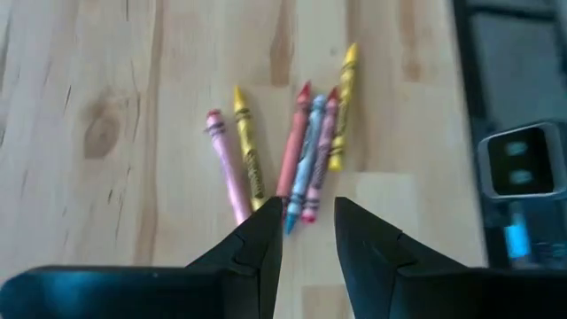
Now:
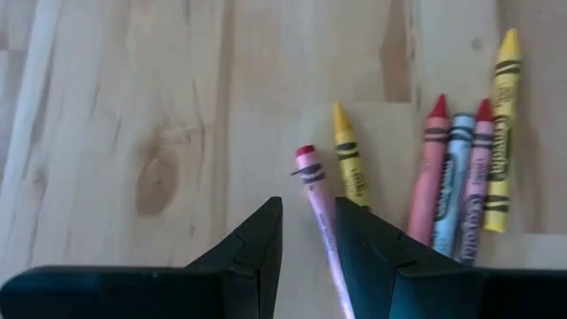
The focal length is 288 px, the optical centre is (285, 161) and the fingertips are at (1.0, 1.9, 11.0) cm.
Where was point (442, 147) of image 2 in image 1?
[305, 115]
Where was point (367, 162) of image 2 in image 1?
[255, 122]
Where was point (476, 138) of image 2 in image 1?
[327, 110]
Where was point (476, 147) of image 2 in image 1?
[326, 115]
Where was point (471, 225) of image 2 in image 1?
[319, 164]
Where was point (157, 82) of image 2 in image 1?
[101, 62]
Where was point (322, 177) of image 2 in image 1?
[224, 131]
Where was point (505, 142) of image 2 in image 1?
[344, 112]
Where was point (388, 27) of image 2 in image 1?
[276, 34]
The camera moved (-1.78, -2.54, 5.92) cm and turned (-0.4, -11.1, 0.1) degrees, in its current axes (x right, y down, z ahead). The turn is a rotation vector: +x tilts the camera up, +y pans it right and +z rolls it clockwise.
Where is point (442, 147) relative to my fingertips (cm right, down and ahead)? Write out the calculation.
Match in image 1: (305, 115)
Lens distortion: small
With the camera's turn undone = (305, 115) rotated by (0.4, 11.1, -0.1) degrees = (363, 111)
Shift in x = 363 - 442 = -79 px
Pixels from centre = 363 - 285 = 78 px
Depth = (focal length × move right - pixels from centre × move ahead) / shift = (288 × (-1.78) - 78 × 5.92) / (-79) = (-512.64 - 461.76) / (-79) = -974.4 / (-79) = 12.3 cm
Right of the camera = (x - centre x) × depth / focal length = (442 - 285) × 12.3 / 288 = 6.7 cm
Down from the camera = (y - centre y) × depth / focal length = (147 - 161) × 12.3 / 288 = -0.6 cm
From the fingertips = (right, down, depth) - fingertips = (6.7, -0.6, 12.3) - (1.0, 1.9, 11.0) = (5.7, -2.5, 1.3) cm
Between the fingers? no
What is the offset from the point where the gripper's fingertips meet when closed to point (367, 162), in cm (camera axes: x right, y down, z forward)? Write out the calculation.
Match in image 1: (255, 122)
Lens distortion: small
With the camera's turn undone = (255, 122) rotated by (0.4, 11.1, -0.1) degrees = (311, 120)
Shift in x = 311 - 367 = -56 px
Pixels from centre = 311 - 285 = 26 px
Depth = (focal length × move right - pixels from centre × move ahead) / shift = (288 × (-1.78) - 26 × 5.92) / (-56) = (-512.64 - 153.92) / (-56) = -666.56 / (-56) = 11.9 cm
Right of the camera = (x - centre x) × depth / focal length = (367 - 285) × 11.9 / 288 = 3.4 cm
Down from the camera = (y - centre y) × depth / focal length = (162 - 161) × 11.9 / 288 = 0.0 cm
From the fingertips = (right, down, depth) - fingertips = (3.4, 0.0, 11.9) - (1.0, 1.9, 11.0) = (2.4, -1.9, 0.9) cm
Between the fingers? no
